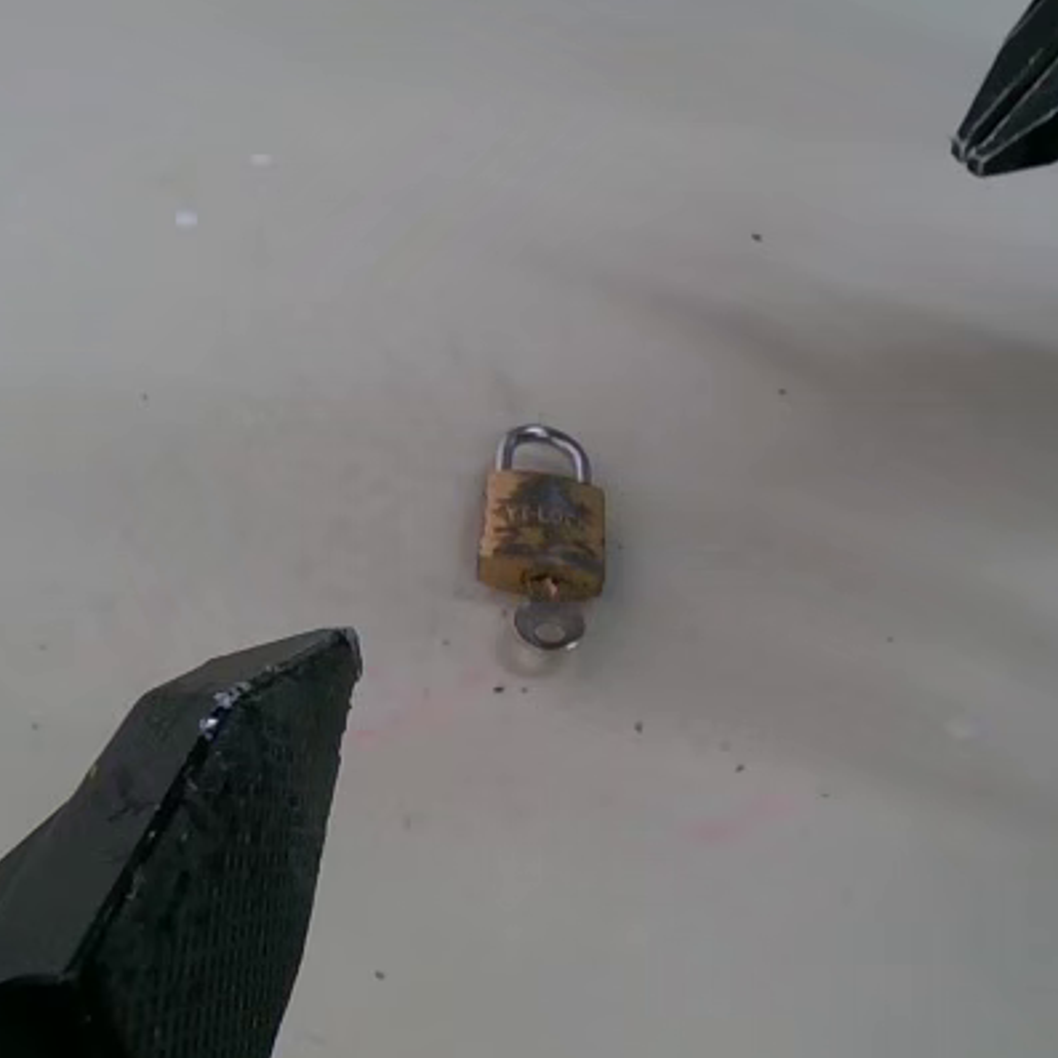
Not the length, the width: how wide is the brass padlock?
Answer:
2.3cm
